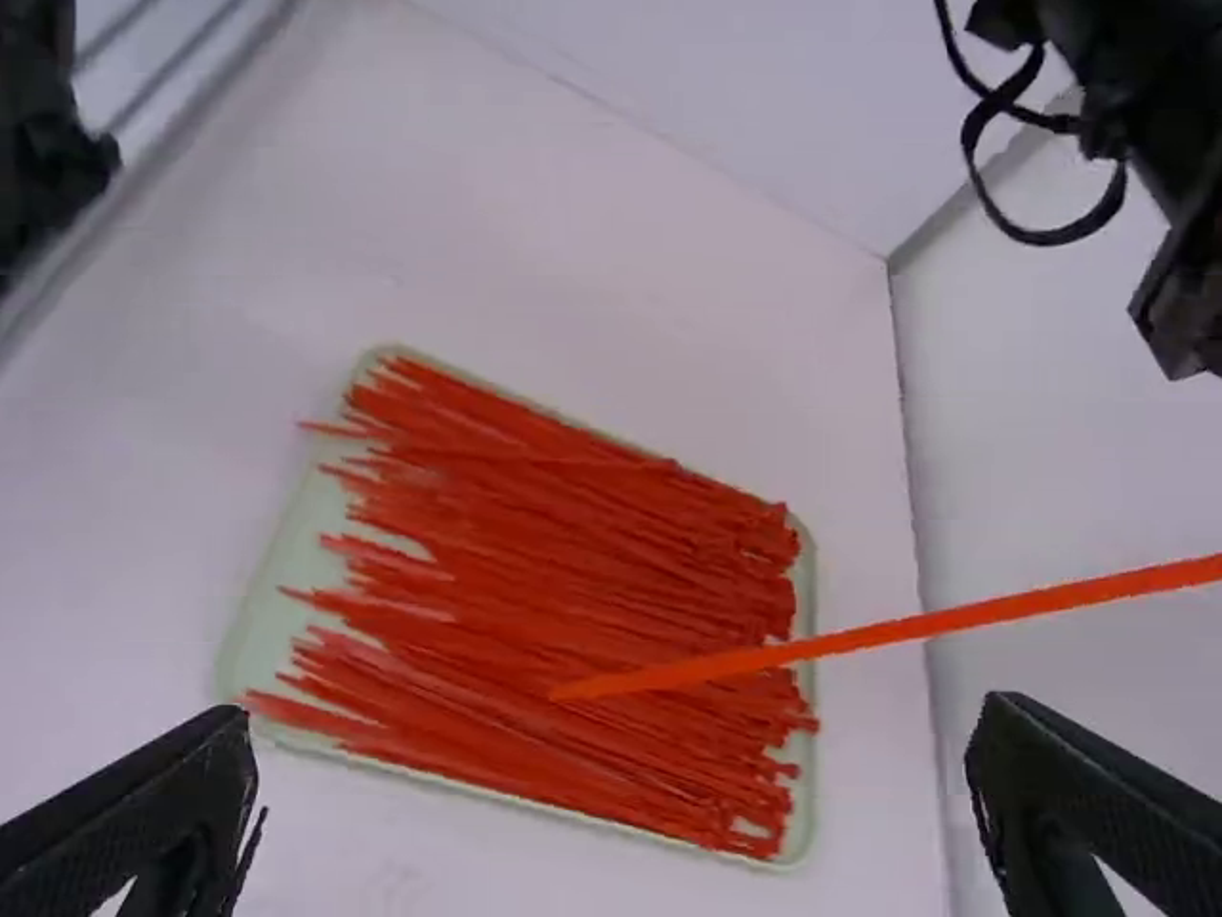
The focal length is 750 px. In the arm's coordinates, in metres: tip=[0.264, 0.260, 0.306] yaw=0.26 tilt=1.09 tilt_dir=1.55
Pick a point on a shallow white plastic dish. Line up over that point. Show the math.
Shallow white plastic dish: at (256, 650)
Spot straight below the gripper: (287, 885)
Gap right in the picture ≈ -0.039 m
Gap up in the picture ≈ 0.107 m
Picture right, in the arm's axes = (cos(yaw), sin(yaw)) = (cos(0.26), sin(0.26)) = (0.966, 0.257)
Picture up, in the arm's axes = (-sin(yaw), cos(yaw)) = (-0.257, 0.966)
Move = gap right × picture right + gap up × picture up = -0.039 × (0.966, 0.257) + 0.107 × (-0.257, 0.966) = (-0.065, 0.093) m
Goal = tip + move = (0.264, 0.260) + (-0.065, 0.093) = (0.199, 0.353) m
Distance to move = √((-0.065)² + 0.093²) = 0.113 m
Lined up before the move (within 0.02 m)? 0.113 ≥ 0.02, so no
